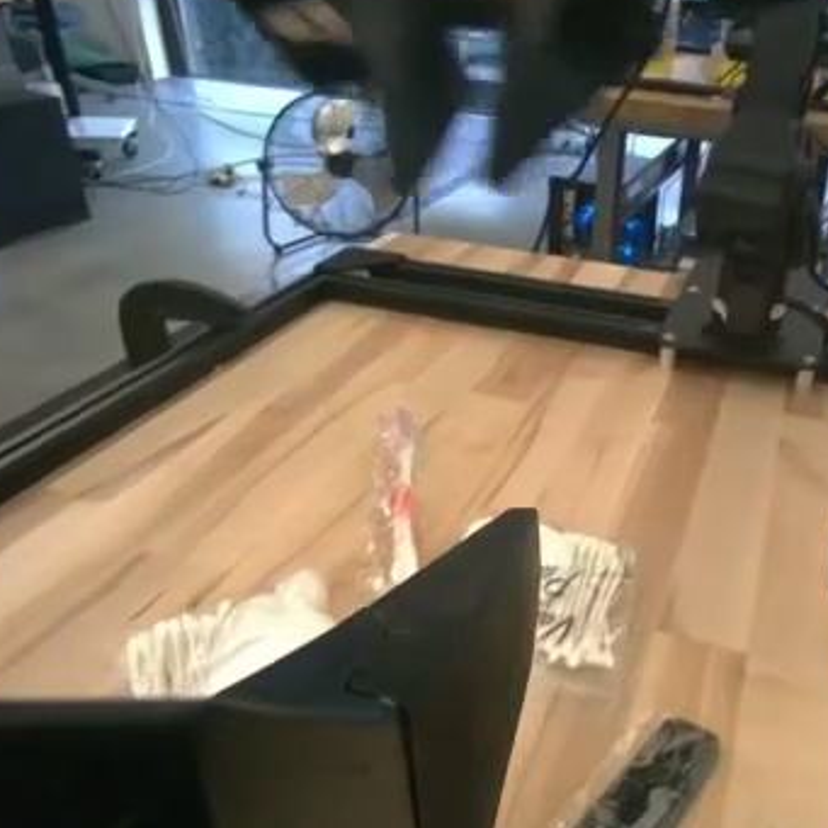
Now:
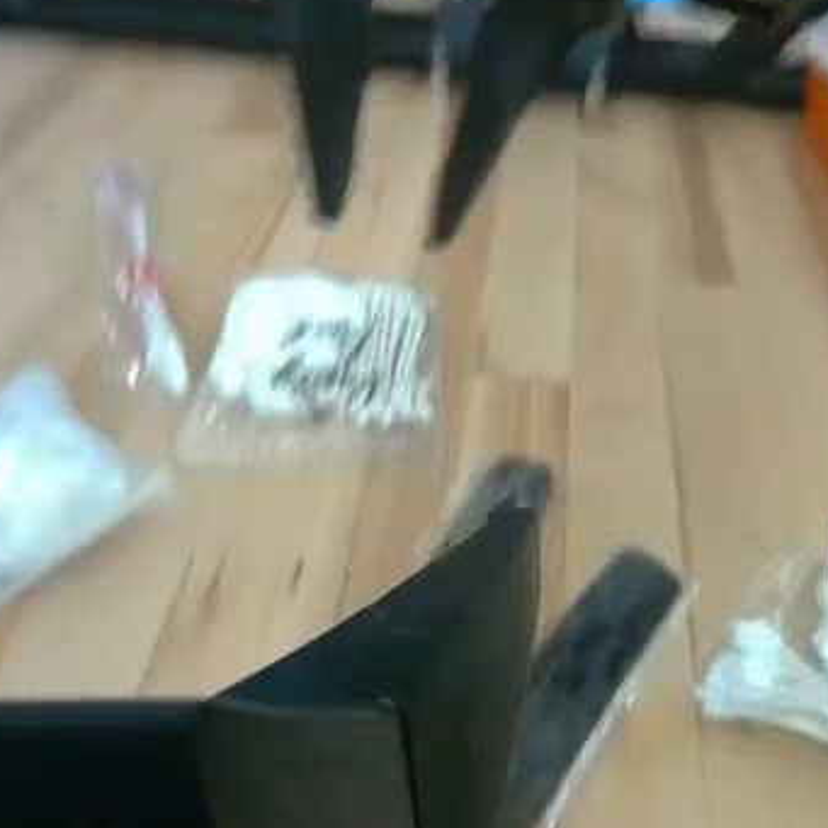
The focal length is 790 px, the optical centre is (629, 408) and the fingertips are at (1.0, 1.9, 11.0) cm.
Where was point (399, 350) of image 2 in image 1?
[595, 597]
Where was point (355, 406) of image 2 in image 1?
[550, 642]
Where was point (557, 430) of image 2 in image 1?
[729, 699]
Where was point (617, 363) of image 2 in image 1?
[795, 643]
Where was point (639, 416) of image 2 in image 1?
[811, 703]
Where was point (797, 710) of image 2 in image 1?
out of view
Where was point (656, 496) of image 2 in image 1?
[820, 799]
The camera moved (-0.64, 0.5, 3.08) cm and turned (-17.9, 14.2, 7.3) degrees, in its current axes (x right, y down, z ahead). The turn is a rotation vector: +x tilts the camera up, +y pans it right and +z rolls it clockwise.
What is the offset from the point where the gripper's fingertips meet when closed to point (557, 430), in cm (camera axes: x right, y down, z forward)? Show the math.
In image 1: (729, 699)
Lens distortion: small
Corrected for the turn = (729, 699) rotated by (17.9, -14.2, -7.3) degrees = (550, 437)
Shift in x = 550 - 557 = -7 px, too small to triangulate
Depth ≈ 33.4 cm
Right of the camera = (x - centre x) · depth / focal length = (557 - 629) · 33.4 / 790 = -3.0 cm
Down from the camera = (y - centre y) · depth / focal length = (430 - 408) · 33.4 / 790 = 0.9 cm
From the fingertips = (right, down, depth) - fingertips = (-3.0, 0.9, 33.4) - (1.0, 1.9, 11.0) = (-4.0, -1.0, 22.4) cm
Is that point where the fingertips would close? no
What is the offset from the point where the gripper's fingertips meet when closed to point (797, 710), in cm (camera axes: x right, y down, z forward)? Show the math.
In image 1: out of view, so can't triangulate
Depth ≈ 24.8 cm
Right of the camera = (x - centre x) · depth / focal length = (797 - 629) · 24.8 / 790 = 5.3 cm
Down from the camera = (y - centre y) · depth / focal length = (710 - 408) · 24.8 / 790 = 9.5 cm
From the fingertips = (right, down, depth) - fingertips = (5.3, 9.5, 24.8) - (1.0, 1.9, 11.0) = (4.3, 7.6, 13.8) cm
Is that point where the fingertips would close? no
